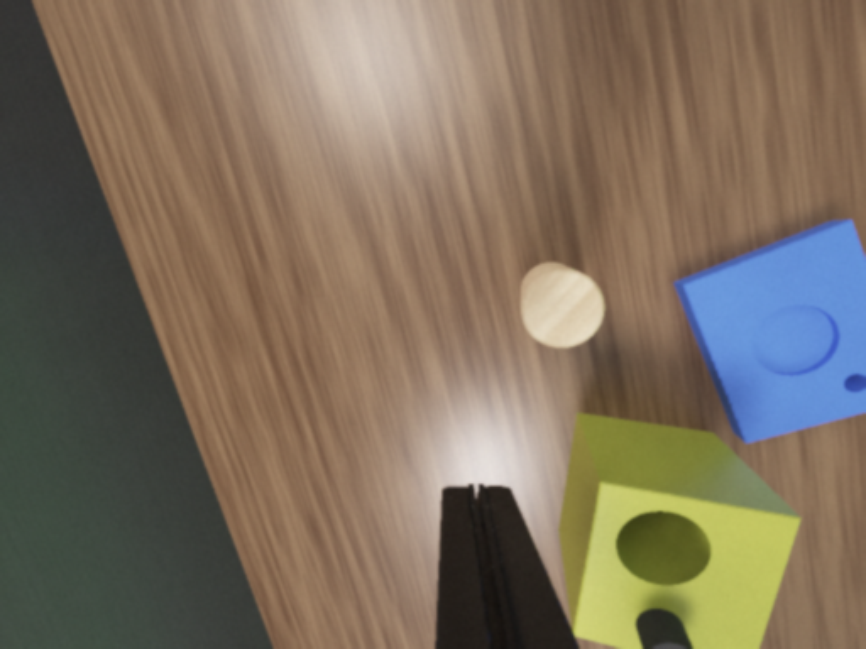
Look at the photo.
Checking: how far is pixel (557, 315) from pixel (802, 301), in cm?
10
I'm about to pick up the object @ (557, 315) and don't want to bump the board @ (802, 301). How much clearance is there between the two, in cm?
4
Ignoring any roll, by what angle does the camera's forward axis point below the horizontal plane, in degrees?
73
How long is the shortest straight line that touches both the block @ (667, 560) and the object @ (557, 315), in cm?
5
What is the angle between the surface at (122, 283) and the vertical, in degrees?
0
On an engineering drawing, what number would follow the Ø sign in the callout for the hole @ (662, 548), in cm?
3
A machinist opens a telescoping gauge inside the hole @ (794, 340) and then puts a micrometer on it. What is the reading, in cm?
3
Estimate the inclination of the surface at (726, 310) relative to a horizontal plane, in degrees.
0
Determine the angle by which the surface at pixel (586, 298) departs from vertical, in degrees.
90
